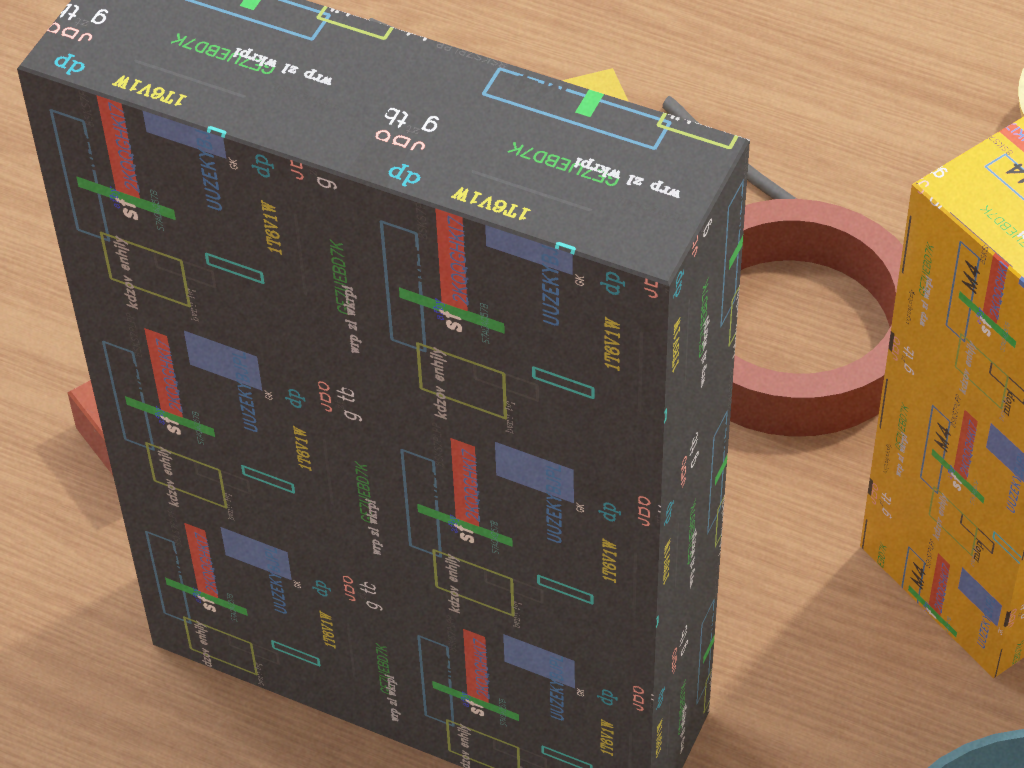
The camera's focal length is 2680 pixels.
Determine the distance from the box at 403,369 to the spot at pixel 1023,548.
About 24.0 centimetres, straight-line.
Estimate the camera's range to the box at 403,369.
That's 75.4 centimetres.
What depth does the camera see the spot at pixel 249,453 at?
It's roughly 82.6 centimetres from the lens.
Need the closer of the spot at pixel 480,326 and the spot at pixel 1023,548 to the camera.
The spot at pixel 480,326 is in front.
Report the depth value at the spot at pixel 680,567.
The depth is 80.4 centimetres.
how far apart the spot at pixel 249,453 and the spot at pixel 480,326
13.2 centimetres or so.
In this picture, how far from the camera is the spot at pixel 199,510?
It's about 86.7 centimetres away.
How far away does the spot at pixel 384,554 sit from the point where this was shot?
About 83.7 centimetres from the camera.
